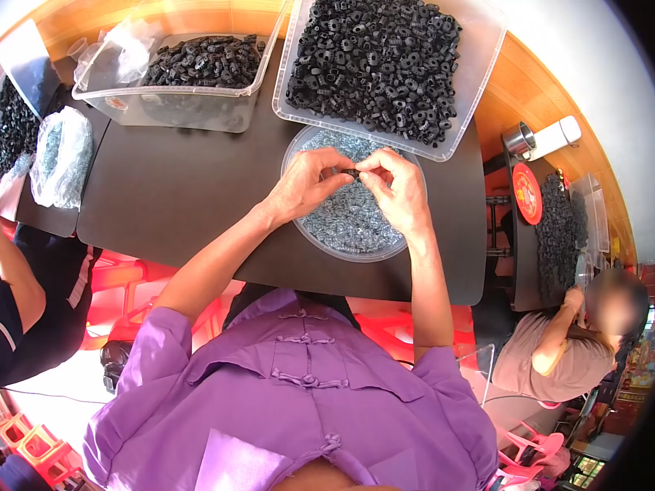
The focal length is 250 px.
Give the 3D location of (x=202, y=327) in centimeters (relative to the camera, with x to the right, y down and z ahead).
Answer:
(-44.7, 30.6, 79.7)

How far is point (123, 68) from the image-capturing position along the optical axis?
291 millimetres

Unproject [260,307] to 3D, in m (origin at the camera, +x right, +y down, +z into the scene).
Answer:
(-0.138, 0.132, 0.505)

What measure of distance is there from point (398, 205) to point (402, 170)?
0.040 meters

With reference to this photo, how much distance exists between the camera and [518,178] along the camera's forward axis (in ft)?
1.775

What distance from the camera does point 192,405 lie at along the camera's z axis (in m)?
0.162

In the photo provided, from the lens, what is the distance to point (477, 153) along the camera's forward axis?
0.492 m

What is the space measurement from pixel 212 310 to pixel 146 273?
0.392 metres

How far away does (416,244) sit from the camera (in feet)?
0.943

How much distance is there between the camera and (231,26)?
1.183ft

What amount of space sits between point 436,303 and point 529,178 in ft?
1.962

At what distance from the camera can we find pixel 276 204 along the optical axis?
27.9 centimetres

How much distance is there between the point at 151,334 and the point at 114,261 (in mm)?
928

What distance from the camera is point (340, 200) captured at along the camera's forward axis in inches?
14.63

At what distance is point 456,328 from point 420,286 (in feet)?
3.092

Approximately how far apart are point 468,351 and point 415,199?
82.5 cm

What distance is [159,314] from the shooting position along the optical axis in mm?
245

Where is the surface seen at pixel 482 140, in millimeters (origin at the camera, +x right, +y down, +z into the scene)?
(520, -329, 651)
